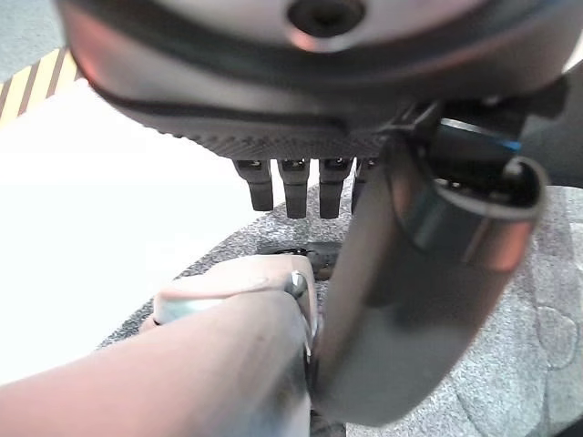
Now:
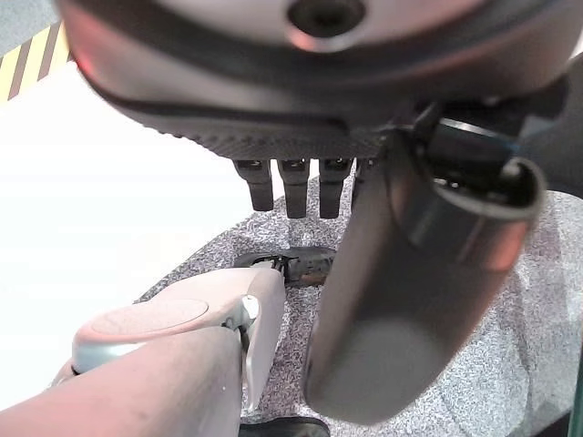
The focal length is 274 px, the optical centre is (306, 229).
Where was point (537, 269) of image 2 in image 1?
[551, 268]
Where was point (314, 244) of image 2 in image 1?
[331, 239]
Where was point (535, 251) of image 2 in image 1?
[548, 251]
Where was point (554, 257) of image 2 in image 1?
[567, 257]
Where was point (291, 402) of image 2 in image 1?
hidden
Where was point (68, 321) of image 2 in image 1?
[93, 309]
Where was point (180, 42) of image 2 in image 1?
on the gripper
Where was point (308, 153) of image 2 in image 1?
on the gripper
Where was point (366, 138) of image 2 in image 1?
on the gripper
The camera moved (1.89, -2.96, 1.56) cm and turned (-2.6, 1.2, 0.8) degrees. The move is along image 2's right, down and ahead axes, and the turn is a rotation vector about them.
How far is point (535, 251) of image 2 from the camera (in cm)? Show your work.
Match in image 1: (548, 251)
Lens distortion: small
Corrected for the turn = (548, 251) rotated by (2.6, -1.2, -0.8) degrees = (538, 235)
Disparity in y = 235 - 251 = -16 px
Pixels from centre = 235 - 229 = 6 px
Depth = (focal length · move down - pixels from centre · move ahead) / disparity = (274 · (-2.96) - 6 · 1.56) / (-16) = (-811.04 - 9.36) / (-16) = -820.4 / (-16) = 51.3 cm
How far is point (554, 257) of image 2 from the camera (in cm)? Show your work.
Match in image 1: (567, 257)
Lens distortion: small
Corrected for the turn = (567, 257) rotated by (2.6, -1.2, -0.8) degrees = (556, 241)
Disparity in y = 241 - 257 = -16 px
Pixels from centre = 241 - 229 = 12 px
Depth = (focal length · move down - pixels from centre · move ahead) / disparity = (274 · (-2.96) - 12 · 1.56) / (-16) = (-811.04 - 18.72) / (-16) = -829.76 / (-16) = 51.9 cm
